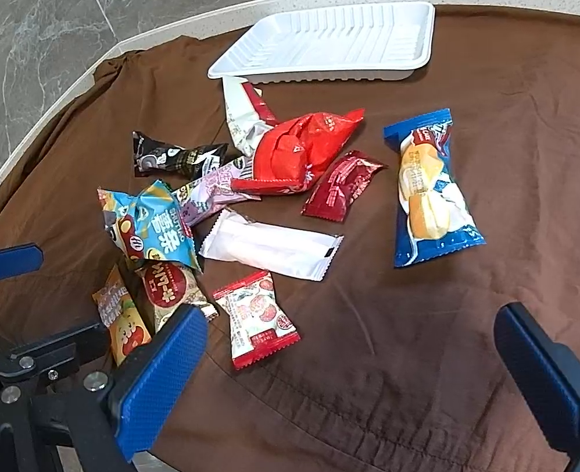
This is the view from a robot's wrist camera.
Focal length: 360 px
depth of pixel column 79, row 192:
41.7 centimeters
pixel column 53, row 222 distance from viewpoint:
40.1 centimeters
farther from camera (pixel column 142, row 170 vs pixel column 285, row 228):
pixel column 142, row 170
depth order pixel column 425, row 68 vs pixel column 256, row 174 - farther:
pixel column 425, row 68
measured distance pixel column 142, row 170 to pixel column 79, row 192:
13.2 centimeters
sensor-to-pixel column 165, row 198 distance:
25.7 centimeters
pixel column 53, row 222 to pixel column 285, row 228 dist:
34.2 centimeters
